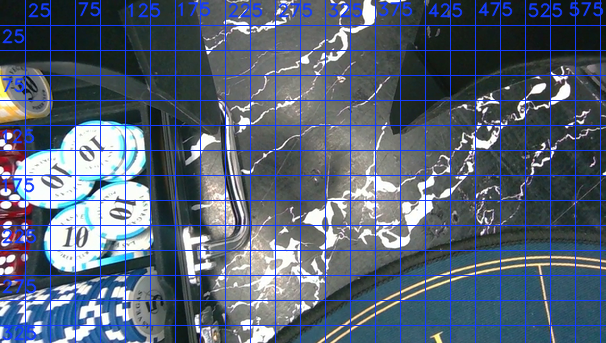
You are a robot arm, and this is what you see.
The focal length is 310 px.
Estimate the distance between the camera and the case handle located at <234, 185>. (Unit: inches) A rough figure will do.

8 inches

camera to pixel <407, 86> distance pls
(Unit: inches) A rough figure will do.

5 inches

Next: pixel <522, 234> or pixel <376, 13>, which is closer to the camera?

pixel <522, 234>

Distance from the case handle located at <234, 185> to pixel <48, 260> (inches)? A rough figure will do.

5 inches

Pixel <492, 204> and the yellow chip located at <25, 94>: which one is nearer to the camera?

the yellow chip located at <25, 94>

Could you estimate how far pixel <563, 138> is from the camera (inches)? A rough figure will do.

9 inches

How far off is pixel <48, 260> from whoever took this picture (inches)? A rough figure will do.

7 inches

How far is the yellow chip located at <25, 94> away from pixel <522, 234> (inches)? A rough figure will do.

14 inches

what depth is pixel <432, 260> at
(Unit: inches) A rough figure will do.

8 inches

